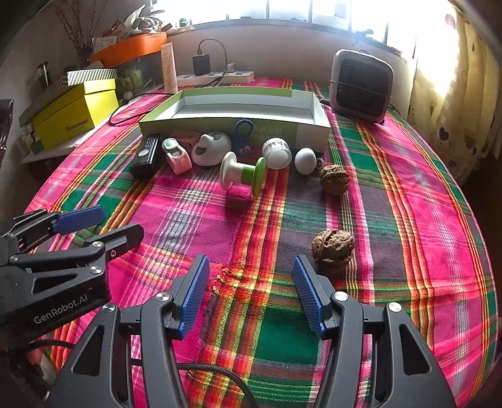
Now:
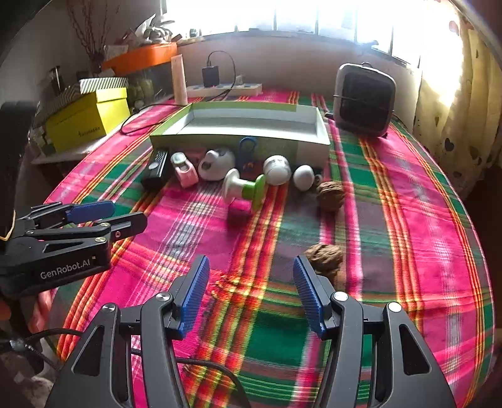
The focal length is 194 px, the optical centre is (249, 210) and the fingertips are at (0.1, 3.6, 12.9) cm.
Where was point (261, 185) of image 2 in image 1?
[261, 171]
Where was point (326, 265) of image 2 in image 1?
[338, 252]
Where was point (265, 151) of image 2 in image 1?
[263, 134]
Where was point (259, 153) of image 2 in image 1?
[257, 136]
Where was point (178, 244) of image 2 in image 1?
[173, 235]
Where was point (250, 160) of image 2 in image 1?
[247, 144]
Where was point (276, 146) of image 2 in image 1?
[275, 129]
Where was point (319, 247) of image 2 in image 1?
[329, 233]
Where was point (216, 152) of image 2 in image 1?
[210, 135]
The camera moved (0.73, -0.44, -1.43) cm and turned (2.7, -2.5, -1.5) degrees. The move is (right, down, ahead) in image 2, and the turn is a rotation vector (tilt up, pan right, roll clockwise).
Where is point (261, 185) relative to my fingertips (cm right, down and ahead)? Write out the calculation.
Match in image 1: (261, 171)
Lens distortion: small
Without the rotation = (261, 171) rotated by (-2.7, 2.5, 1.5) degrees = (270, 181)
Disparity in x = 270 − 261 = 9 px, too small to triangulate
Estimated depth ≈ 16.6 cm
Right of the camera = (x − centre x) × depth ÷ focal length = (261 − 249) × 16.6 ÷ 194 = 1.0 cm
Down from the camera = (y − centre y) × depth ÷ focal length = (185 − 210) × 16.6 ÷ 194 = -2.1 cm
Offset = (right, down, depth) − fingertips = (1.0, -2.1, 16.6) − (0.1, 3.6, 12.9) = (0.9, -5.7, 3.7) cm
If I closed now, would that point be between the fingertips? no
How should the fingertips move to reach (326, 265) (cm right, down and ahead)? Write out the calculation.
Match in image 1: (338, 252)
Lens distortion: too large to triangulate
Estimated depth ≈ 11.6 cm
Right of the camera ≈ 5.0 cm
Down from the camera ≈ 3.6 cm
Offset = (right, down, depth) − fingertips = (5.0, 3.6, 11.6) − (0.1, 3.6, 12.9) = (4.9, 0.0, -1.3) cm
If I closed now, would that point be between the fingertips? maybe
